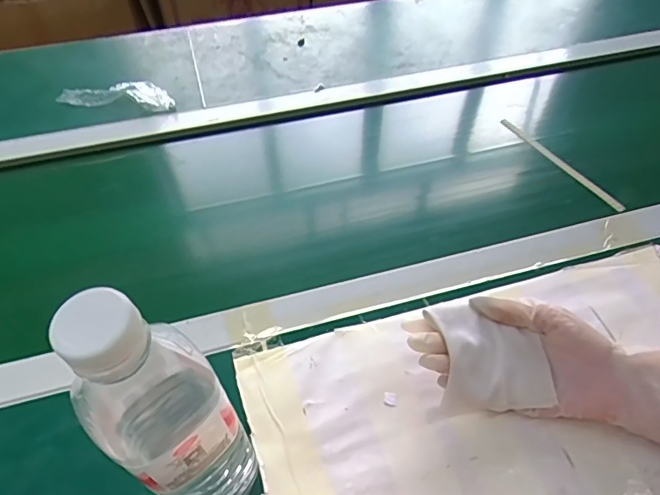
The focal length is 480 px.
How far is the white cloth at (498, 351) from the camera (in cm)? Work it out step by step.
Opposite edges: (443, 400), (558, 400)
True span ~ 9.2 cm
Apparent span = 558 - 443 = 115 px
Depth = focal length * true span / apparent span = 480 * 9.2 / 115 = 38.4 cm
